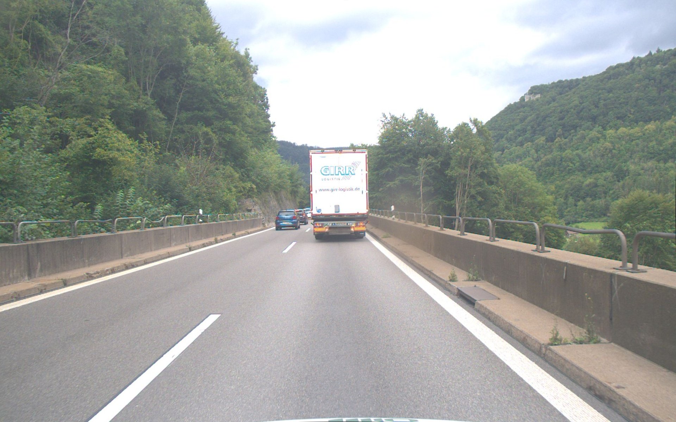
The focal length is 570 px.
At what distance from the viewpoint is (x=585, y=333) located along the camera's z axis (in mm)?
6037

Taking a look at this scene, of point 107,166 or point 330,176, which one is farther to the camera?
point 107,166

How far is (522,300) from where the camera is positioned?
331 inches

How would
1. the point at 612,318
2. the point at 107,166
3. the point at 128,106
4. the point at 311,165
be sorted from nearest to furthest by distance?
the point at 612,318
the point at 311,165
the point at 107,166
the point at 128,106

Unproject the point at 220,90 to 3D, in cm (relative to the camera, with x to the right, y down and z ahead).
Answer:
(-1217, -1106, 5632)

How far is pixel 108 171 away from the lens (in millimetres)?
37145

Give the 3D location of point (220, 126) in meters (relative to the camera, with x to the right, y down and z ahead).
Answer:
(-11.39, -7.16, 52.71)

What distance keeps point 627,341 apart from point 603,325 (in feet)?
1.68

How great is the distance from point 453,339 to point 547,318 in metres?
1.40

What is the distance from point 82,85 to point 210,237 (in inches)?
903

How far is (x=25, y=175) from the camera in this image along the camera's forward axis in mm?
15840

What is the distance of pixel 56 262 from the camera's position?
490 inches

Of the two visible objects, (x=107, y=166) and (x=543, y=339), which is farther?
(x=107, y=166)

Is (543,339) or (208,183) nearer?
(543,339)

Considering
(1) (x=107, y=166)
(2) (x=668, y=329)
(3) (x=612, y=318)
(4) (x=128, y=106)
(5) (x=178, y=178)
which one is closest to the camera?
(2) (x=668, y=329)

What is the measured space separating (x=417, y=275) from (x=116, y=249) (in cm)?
859

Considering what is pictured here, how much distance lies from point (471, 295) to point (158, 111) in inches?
1632

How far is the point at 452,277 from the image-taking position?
10.9m

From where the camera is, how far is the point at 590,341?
579cm

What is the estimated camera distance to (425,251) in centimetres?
1753

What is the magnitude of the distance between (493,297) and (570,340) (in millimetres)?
2887

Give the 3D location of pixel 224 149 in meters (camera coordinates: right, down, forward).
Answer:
(-11.10, -5.11, 52.93)

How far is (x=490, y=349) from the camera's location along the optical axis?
6235 mm
